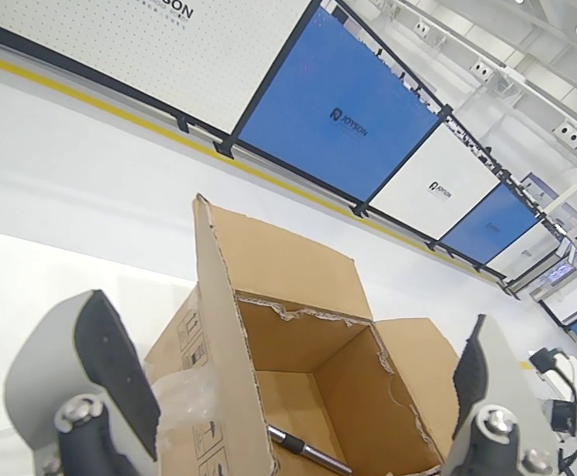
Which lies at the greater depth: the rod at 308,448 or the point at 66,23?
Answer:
The point at 66,23.
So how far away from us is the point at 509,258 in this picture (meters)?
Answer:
4.813 meters.
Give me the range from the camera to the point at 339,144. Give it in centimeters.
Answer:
292.5 centimeters.
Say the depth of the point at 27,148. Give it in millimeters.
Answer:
1529 millimeters.
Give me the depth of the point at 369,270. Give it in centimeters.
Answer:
270.3 centimeters.
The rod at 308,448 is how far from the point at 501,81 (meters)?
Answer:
8.405 meters.
